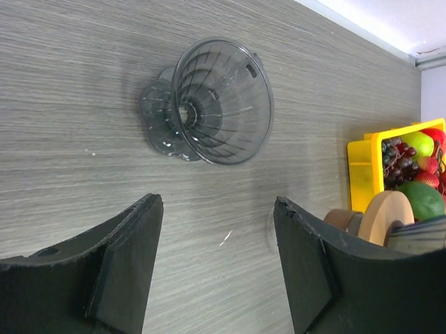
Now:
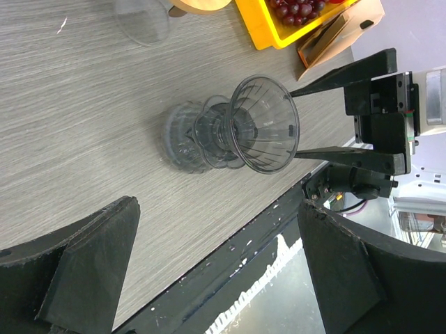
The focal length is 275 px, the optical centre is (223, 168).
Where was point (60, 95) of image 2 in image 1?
[200, 310]
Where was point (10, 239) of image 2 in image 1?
out of view
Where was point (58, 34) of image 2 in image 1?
[220, 246]
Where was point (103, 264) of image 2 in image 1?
on the gripper
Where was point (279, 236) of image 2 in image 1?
out of view
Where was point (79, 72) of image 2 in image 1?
[222, 284]
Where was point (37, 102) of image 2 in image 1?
[179, 318]
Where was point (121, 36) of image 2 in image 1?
[264, 246]
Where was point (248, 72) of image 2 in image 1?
hidden
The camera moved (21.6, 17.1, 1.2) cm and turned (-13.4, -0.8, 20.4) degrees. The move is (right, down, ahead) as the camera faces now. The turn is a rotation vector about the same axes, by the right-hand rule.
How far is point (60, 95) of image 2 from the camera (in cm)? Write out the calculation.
In image 1: (200, 310)
Lens distortion: small
Corrected for the turn = (200, 310) rotated by (13.4, 0.8, -20.4) degrees = (241, 236)
Disparity in x = 241 − 60 = 181 px
Pixels from centre = 241 − 223 = 18 px
Depth = (focal length × move right − pixels from centre × move ahead) / disparity = (275 × 21.6 − 18 × 1.2) / 181 = (5940 − 21.6) / 181 = 5918.4 / 181 = 32.7 cm
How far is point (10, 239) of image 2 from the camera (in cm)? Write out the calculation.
In image 1: out of view, so can't triangulate
Estimated depth ≈ 29.3 cm
